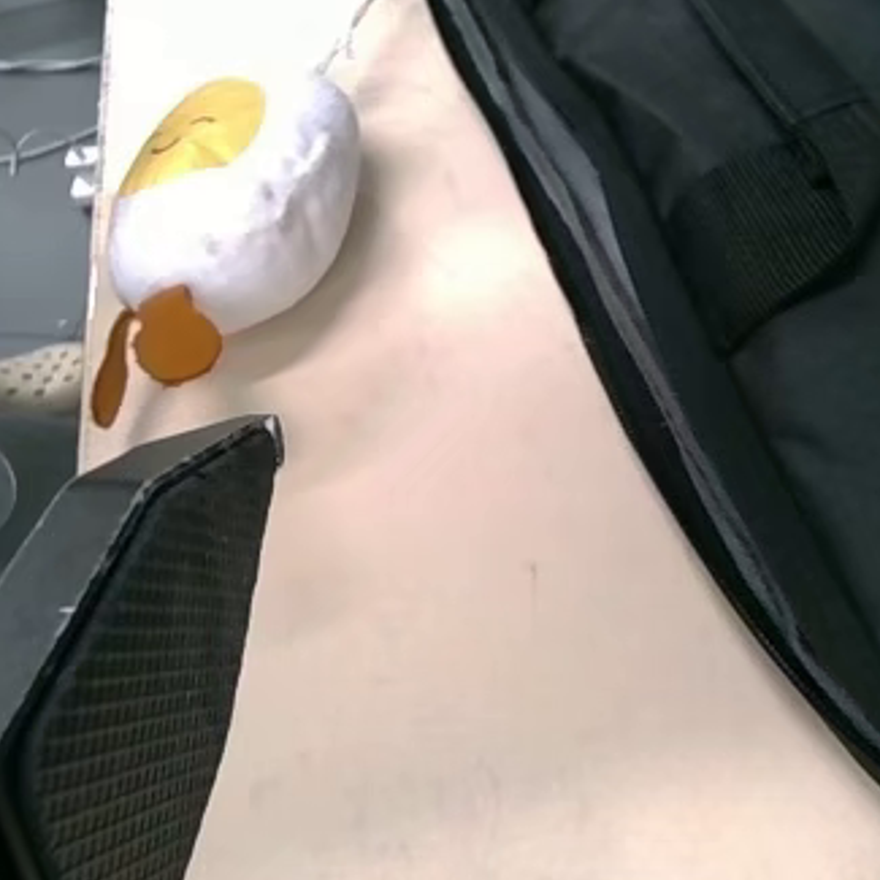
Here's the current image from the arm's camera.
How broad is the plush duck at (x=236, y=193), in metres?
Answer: 0.053m.
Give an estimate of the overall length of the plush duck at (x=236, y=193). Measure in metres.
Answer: 0.087m.
